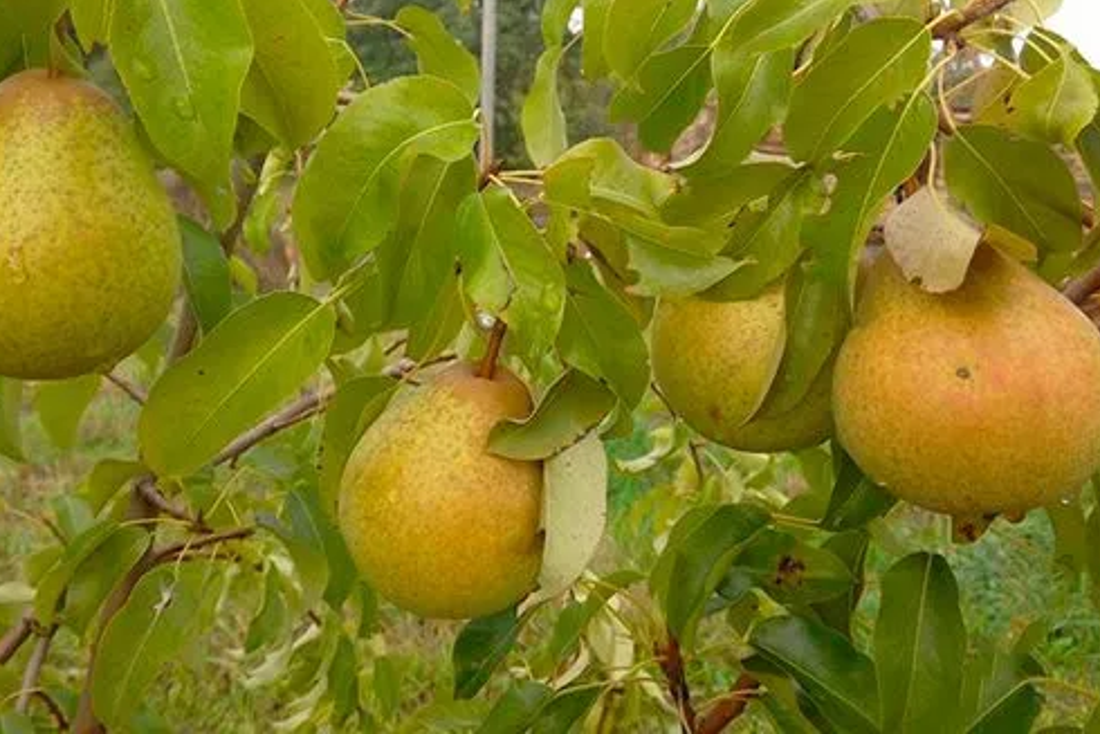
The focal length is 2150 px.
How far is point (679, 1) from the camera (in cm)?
66.7
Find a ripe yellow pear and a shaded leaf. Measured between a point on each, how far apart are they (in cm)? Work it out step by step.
Ripe yellow pear: at (39, 234), depth ≈ 59.1 cm
Shaded leaf: at (234, 380), depth ≈ 63.3 cm
Offset across the image ≈ 6.5 cm
Depth offset = 63.3 − 59.1 = 4.2 cm
Straight-line distance = √(offset across the image² + depth offset²) = √(6.5² + 4.2²) = 7.7 cm
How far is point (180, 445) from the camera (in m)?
0.639
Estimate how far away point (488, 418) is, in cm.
63.5
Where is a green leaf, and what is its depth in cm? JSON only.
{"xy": [173, 30], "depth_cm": 55.5}
